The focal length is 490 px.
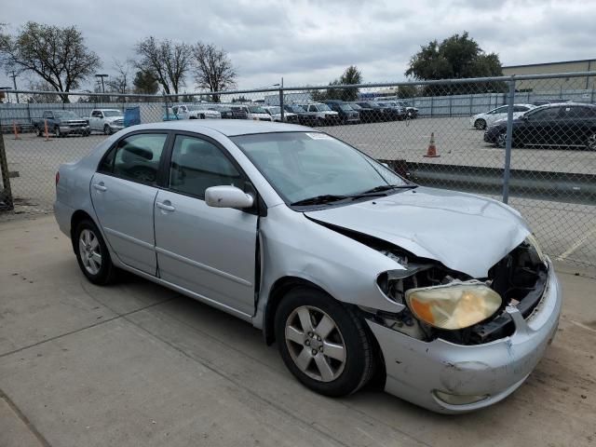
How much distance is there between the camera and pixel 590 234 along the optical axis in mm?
6211

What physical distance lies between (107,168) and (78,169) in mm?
482

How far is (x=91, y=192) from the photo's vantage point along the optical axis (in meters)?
4.48

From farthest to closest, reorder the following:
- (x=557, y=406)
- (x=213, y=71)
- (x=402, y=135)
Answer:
(x=213, y=71) → (x=402, y=135) → (x=557, y=406)

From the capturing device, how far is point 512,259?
312 cm

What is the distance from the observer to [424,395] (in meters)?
2.51

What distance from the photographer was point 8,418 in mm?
2730

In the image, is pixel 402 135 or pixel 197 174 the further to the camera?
pixel 402 135

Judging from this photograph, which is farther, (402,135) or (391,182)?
(402,135)

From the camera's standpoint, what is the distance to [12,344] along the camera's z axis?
360 centimetres

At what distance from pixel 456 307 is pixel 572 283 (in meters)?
2.85

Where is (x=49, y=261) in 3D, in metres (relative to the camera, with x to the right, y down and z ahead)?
(-2.80, 0.42, 5.49)

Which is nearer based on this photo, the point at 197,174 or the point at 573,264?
the point at 197,174

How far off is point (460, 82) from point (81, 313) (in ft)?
14.6

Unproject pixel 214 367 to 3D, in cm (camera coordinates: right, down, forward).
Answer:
(-55, 96, 324)

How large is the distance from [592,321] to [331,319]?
245 cm

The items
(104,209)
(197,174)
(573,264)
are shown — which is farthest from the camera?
(573,264)

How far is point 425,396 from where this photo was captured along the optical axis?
2.51 m

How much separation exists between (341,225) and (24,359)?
240 centimetres

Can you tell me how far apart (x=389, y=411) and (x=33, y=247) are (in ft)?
16.7

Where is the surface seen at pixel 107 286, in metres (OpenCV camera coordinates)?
(-1.82, 0.60, 4.67)

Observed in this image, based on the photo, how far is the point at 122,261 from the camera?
4.30 meters

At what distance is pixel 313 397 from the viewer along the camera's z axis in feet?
9.47
